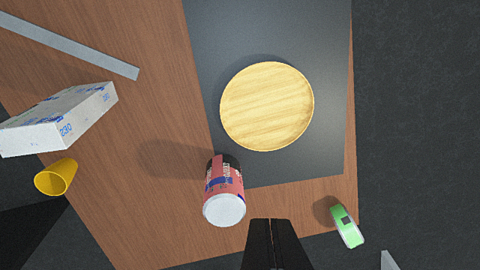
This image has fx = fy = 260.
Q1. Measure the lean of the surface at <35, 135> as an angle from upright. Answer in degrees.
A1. 90

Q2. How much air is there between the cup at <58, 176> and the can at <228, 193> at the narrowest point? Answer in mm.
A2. 224

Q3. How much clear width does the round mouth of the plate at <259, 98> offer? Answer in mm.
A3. 156

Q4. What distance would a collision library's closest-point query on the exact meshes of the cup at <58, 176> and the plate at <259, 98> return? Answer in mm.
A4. 271

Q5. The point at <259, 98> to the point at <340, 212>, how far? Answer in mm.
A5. 279

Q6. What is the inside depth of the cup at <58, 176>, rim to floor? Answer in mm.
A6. 52

